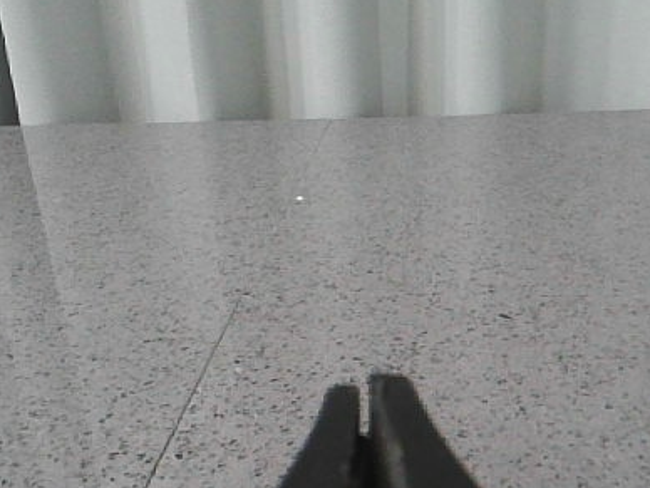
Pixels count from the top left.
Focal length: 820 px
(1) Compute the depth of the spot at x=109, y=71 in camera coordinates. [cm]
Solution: 75.8 cm.
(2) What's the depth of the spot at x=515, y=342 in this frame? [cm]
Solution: 34.1 cm.
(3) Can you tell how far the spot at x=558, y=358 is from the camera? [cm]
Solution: 32.7 cm.
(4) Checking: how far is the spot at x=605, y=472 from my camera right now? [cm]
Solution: 26.3 cm.
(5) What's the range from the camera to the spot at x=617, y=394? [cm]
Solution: 30.2 cm.
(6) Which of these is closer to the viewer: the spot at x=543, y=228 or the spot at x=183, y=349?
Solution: The spot at x=183, y=349.
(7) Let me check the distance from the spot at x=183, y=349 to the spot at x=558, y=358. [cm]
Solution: 15.6 cm.
